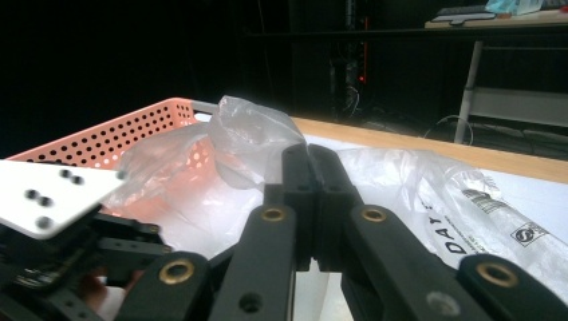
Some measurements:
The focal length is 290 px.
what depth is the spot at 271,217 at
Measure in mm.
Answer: Depth: 74 millimeters.
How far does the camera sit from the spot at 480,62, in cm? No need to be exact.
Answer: It's roughly 150 centimeters from the lens.
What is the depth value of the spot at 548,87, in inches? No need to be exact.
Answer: Somewhere near 55 inches.
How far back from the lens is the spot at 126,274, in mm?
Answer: Close to 218 millimeters.
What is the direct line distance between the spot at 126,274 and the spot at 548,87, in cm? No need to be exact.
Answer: They're about 186 centimeters apart.
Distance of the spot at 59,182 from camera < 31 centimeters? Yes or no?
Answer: Yes.
